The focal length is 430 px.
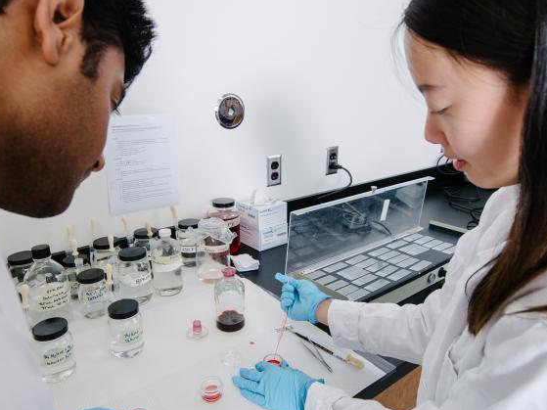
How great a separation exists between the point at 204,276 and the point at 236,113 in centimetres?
55

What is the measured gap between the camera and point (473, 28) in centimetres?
56

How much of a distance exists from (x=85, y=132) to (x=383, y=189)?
3.58ft

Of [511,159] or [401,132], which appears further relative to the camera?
[401,132]

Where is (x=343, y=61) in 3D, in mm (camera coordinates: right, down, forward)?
(276, -568, 1676)

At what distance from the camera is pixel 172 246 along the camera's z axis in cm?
117

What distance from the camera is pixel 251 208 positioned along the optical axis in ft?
4.64

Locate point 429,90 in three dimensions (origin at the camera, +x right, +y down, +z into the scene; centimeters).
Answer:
(23, -17, 64)

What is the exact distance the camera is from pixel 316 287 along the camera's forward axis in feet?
3.81

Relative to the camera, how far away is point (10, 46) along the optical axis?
47 centimetres

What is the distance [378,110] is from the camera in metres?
1.87

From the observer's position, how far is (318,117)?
5.43 ft

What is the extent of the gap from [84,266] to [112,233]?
0.14 meters

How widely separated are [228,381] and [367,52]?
142cm

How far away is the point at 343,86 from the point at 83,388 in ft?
4.53

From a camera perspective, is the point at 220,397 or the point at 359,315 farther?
the point at 359,315

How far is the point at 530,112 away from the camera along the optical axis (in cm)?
54

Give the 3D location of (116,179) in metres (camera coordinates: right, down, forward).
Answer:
(-0.46, -0.07, 1.23)

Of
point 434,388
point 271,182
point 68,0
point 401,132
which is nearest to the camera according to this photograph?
point 68,0

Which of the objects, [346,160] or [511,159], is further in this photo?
[346,160]

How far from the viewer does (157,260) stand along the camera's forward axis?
115 cm

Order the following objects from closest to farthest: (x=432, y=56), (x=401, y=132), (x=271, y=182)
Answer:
1. (x=432, y=56)
2. (x=271, y=182)
3. (x=401, y=132)

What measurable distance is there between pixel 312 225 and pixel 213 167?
39 cm
